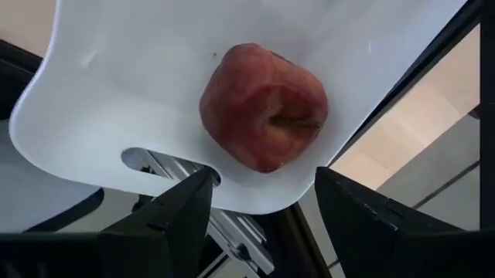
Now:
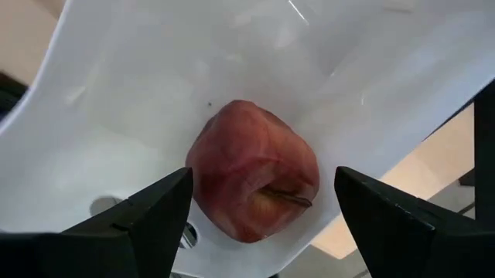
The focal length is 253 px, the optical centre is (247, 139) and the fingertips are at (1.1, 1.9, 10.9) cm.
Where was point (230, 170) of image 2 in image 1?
[240, 101]
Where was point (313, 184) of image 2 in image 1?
[322, 107]
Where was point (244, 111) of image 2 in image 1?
[247, 48]
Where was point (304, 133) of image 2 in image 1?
[311, 69]
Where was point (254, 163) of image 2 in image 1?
[262, 91]
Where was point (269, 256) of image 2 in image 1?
[287, 185]
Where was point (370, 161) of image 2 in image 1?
[373, 79]
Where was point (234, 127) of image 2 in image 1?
[239, 62]
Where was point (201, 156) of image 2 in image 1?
[212, 97]
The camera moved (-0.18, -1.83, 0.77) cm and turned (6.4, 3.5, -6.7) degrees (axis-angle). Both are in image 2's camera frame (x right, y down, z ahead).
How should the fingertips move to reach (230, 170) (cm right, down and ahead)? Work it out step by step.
Same point in image 1: (240, 101)
Lens distortion: small
Corrected for the turn = (240, 101) rotated by (-6.4, -3.5, 6.7) degrees = (227, 128)
Shift in y = 128 - 170 = -42 px
Pixels from centre = 128 - 139 = -11 px
Depth = (focal length × move down - pixels from centre × move ahead) / shift = (253 × (-1.83) - (-11) × 0.77) / (-42) = (-462.99 - (-8.47)) / (-42) = -454.52 / (-42) = 10.8 cm
Right of the camera = (x - centre x) × depth / focal length = (230 - 247) × 10.8 / 253 = -0.7 cm
Down from the camera = (y - centre y) × depth / focal length = (170 - 139) × 10.8 / 253 = 1.3 cm
From the fingertips = (right, down, depth) - fingertips = (-0.7, 1.3, 10.8) - (1.1, 1.9, 10.9) = (-1.8, -0.6, -0.1) cm
If I closed now, would that point be between the fingertips? yes
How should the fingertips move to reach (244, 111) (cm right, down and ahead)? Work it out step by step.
Same point in image 1: (247, 48)
Lens distortion: small
Corrected for the turn = (247, 48) rotated by (-6.4, -3.5, 6.7) degrees = (240, 78)
Shift in y = 78 - 111 = -33 px
Pixels from centre = 78 - 139 = -61 px
Depth = (focal length × move down - pixels from centre × move ahead) / shift = (253 × (-1.83) - (-61) × 0.77) / (-33) = (-462.99 - (-46.97)) / (-33) = -416.02 / (-33) = 12.6 cm
Right of the camera = (x - centre x) × depth / focal length = (244 - 247) × 12.6 / 253 = -0.1 cm
Down from the camera = (y - centre y) × depth / focal length = (111 - 139) × 12.6 / 253 = -1.4 cm
From the fingertips = (right, down, depth) - fingertips = (-0.1, -1.4, 12.6) - (1.1, 1.9, 10.9) = (-1.2, -3.3, 1.7) cm
If I closed now, would that point be between the fingertips? no
